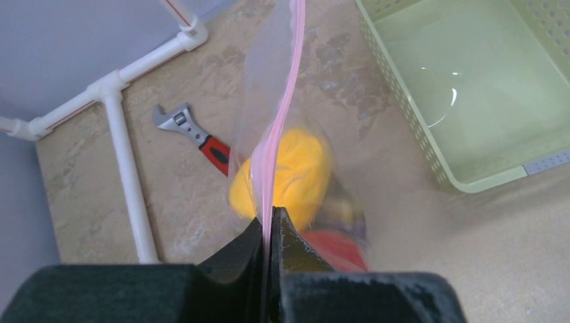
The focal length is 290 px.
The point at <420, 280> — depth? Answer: ~3.2 centimetres
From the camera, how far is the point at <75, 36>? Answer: ~46.8 centimetres
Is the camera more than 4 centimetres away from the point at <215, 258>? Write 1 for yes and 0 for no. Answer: 1
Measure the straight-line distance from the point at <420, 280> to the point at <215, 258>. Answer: ~6.2 centimetres
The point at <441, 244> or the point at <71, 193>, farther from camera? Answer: the point at <71, 193>
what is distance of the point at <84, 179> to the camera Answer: ~51.2 centimetres
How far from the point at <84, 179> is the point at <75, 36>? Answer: ~24.1 centimetres
